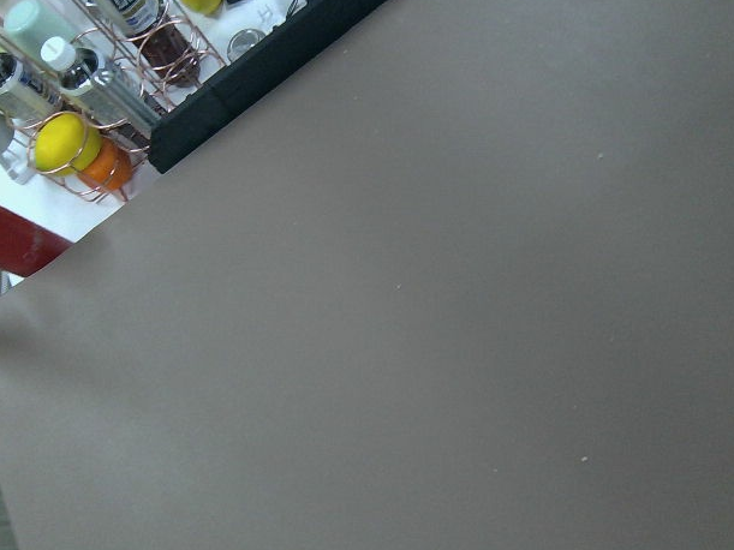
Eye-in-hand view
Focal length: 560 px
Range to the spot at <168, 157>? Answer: Approx. 628 mm
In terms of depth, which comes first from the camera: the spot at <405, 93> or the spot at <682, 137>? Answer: The spot at <682, 137>
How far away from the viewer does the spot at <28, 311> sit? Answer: Approx. 616 mm
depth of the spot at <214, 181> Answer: Approx. 597 mm
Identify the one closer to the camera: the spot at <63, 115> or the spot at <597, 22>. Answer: The spot at <597, 22>
